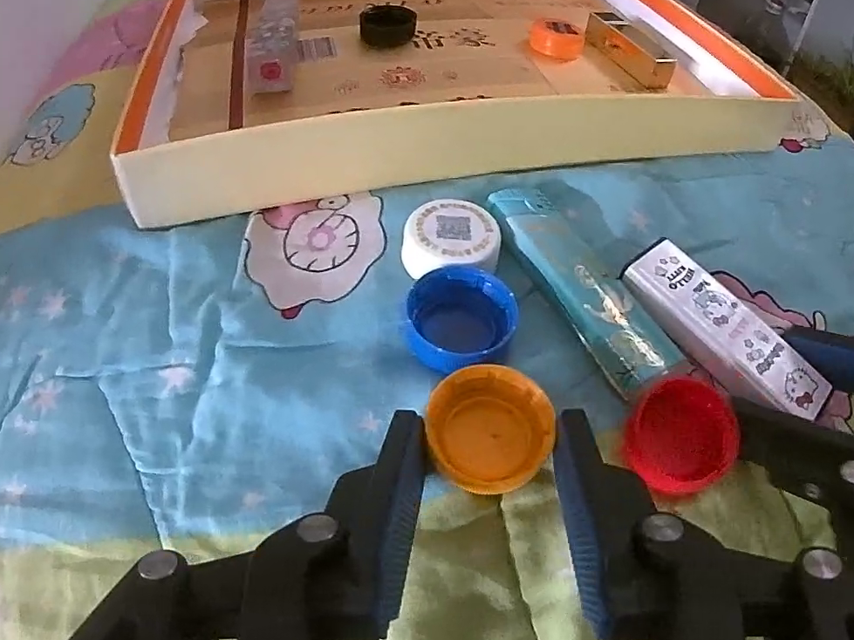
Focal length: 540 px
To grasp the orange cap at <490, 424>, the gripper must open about 3.0 cm.
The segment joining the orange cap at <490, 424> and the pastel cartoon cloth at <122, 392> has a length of 10.2 cm.
